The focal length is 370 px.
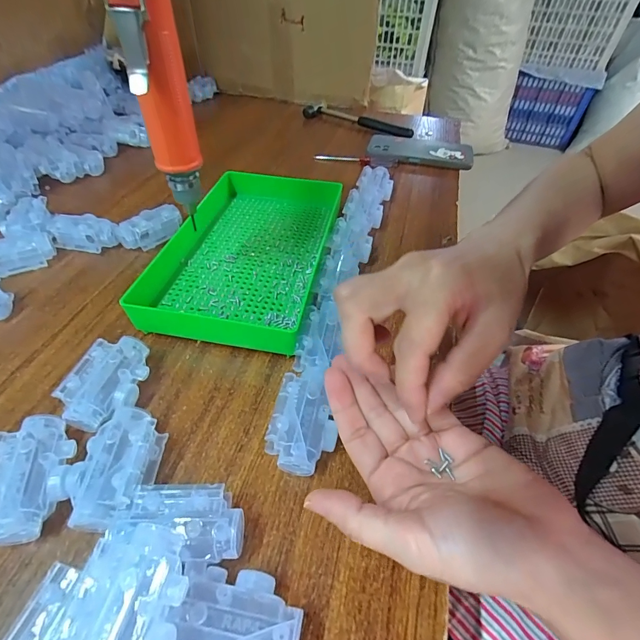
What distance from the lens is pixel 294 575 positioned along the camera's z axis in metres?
0.205

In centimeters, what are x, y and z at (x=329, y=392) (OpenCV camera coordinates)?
(0.6, 4.5, 22.7)

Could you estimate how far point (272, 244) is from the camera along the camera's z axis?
0.395 m

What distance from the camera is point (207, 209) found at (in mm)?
423

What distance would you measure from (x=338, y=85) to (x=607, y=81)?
1841 mm

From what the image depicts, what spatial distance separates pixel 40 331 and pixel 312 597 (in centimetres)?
30.2

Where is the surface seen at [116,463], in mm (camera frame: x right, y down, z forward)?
(-123, 87, 221)

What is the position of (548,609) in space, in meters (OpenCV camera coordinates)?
(0.095, 0.120, 0.151)

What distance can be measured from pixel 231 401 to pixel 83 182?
419mm

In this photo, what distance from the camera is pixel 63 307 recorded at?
34.1cm

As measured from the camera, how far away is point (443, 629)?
191 mm

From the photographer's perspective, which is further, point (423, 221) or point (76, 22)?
point (76, 22)

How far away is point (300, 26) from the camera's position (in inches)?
24.31

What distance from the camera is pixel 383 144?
1.888 ft

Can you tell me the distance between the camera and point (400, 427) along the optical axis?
22.3 centimetres

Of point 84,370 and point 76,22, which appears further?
point 76,22

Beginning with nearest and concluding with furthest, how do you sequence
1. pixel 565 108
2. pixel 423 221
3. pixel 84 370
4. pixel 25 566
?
1. pixel 25 566
2. pixel 84 370
3. pixel 423 221
4. pixel 565 108

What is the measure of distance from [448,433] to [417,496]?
0.045 meters

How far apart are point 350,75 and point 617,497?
824 mm

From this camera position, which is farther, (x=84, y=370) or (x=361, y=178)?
(x=361, y=178)

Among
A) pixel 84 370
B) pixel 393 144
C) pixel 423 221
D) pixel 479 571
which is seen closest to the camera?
pixel 479 571

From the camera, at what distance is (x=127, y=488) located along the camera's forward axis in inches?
8.20

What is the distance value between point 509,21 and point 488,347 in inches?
77.40
